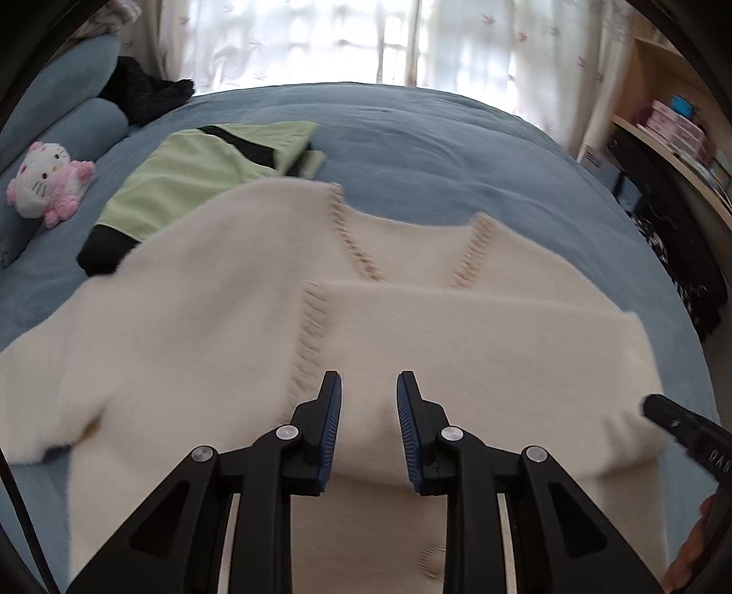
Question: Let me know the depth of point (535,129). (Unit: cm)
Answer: Somewhere near 72.3 centimeters.

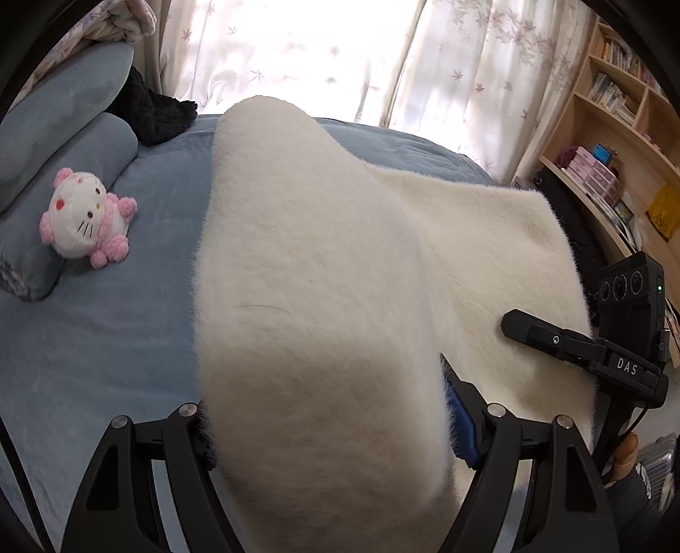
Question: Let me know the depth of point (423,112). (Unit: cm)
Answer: Somewhere near 100.9 centimeters.

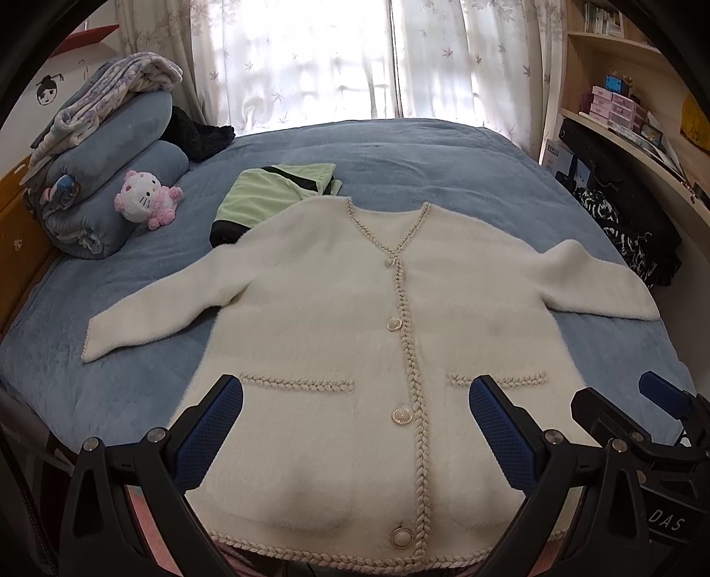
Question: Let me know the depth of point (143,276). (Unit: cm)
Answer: Somewhere near 50.5 centimeters.

